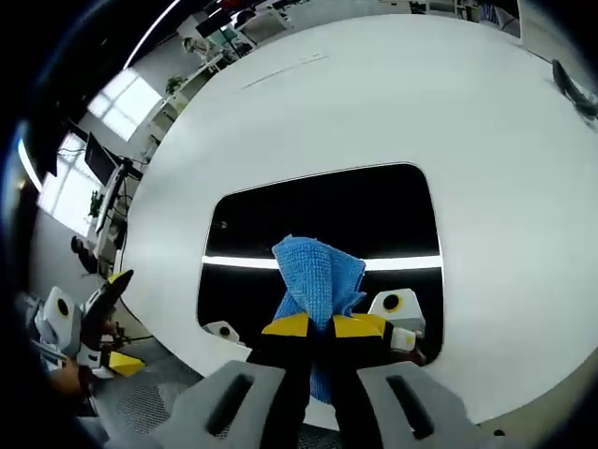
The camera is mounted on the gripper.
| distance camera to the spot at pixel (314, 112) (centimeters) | 23 |
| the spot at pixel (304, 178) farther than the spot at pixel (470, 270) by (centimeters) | 9 |
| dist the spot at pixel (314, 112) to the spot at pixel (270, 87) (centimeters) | 20 |
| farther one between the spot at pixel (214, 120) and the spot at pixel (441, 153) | spot at pixel (214, 120) |
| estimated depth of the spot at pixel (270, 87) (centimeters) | 34 |
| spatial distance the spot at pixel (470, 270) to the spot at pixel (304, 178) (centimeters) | 17 |
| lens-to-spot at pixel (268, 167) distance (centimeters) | 22 |
